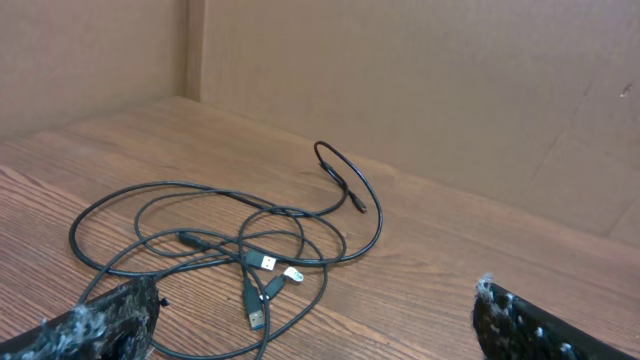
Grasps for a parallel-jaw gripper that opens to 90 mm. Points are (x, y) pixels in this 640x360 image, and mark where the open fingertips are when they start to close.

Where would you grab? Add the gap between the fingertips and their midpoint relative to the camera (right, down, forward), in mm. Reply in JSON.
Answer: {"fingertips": [[322, 182], [351, 180]], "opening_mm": 55, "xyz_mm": [27, 1, 524]}

